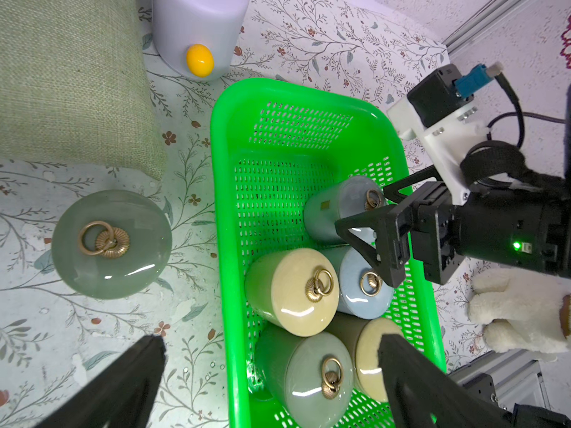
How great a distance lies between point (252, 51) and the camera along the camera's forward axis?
1.201 feet

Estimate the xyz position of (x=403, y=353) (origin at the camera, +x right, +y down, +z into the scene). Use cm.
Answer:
(4.0, 4.4, 8.2)

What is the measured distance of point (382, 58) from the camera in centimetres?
50.7

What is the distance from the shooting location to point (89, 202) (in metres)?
0.17

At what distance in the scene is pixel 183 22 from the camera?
24.0cm

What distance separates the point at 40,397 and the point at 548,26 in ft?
3.39

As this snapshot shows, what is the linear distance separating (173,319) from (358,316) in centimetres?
20.2

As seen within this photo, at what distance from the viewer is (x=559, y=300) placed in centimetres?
41.8

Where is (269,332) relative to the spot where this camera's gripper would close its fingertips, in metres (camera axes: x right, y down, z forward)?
(-0.016, 0.079, 0.183)

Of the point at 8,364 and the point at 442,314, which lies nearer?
the point at 8,364

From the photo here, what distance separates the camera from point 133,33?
218 mm

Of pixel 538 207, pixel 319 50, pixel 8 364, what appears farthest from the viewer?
pixel 319 50

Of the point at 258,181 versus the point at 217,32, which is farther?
the point at 258,181

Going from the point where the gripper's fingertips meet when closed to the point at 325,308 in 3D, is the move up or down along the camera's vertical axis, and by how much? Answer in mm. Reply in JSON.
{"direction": "down", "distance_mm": 37}

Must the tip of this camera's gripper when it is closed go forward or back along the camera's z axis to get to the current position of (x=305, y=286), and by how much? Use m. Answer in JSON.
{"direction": "forward", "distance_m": 0.133}

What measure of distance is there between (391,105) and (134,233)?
1.671ft

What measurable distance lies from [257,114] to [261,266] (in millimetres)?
164

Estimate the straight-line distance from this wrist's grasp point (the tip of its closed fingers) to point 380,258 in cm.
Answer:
14.5

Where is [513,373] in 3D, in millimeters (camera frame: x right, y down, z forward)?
(477, 312, 515)

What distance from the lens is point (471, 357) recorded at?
0.47 metres

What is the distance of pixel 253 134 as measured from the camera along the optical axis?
311 mm

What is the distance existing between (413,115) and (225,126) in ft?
0.53

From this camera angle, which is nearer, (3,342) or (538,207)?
(538,207)

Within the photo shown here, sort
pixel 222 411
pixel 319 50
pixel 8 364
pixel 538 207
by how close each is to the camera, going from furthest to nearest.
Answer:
pixel 319 50, pixel 222 411, pixel 8 364, pixel 538 207

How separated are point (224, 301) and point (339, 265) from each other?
13.5 centimetres

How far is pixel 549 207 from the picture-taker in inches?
6.20

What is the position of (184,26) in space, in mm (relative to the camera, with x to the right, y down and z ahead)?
(-105, -183, 244)
